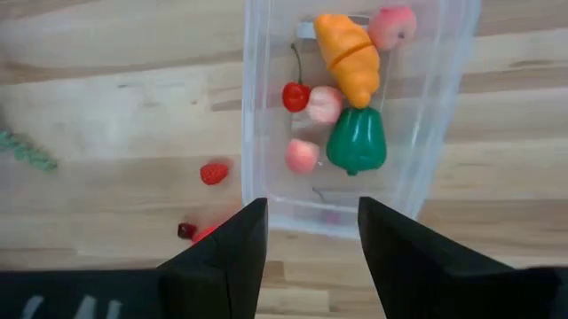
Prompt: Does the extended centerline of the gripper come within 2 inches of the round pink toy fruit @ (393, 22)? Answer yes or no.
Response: no

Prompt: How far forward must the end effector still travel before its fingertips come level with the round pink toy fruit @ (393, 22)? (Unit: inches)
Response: 4.9 inches

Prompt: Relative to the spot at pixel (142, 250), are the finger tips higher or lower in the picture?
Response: higher

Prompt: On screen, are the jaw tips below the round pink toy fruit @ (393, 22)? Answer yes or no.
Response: yes

